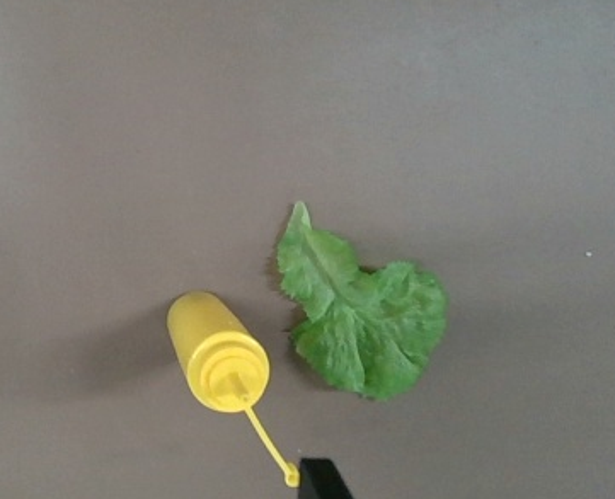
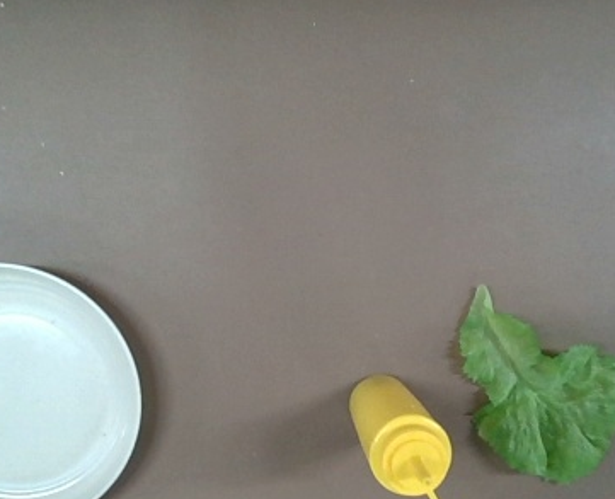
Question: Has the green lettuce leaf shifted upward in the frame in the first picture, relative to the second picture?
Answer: Yes

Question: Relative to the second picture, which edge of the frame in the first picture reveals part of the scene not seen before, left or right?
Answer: Right

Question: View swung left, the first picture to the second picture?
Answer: Yes

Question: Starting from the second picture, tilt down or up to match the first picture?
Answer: Down

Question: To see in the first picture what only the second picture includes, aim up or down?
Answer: Up

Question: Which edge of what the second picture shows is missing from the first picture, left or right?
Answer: Left

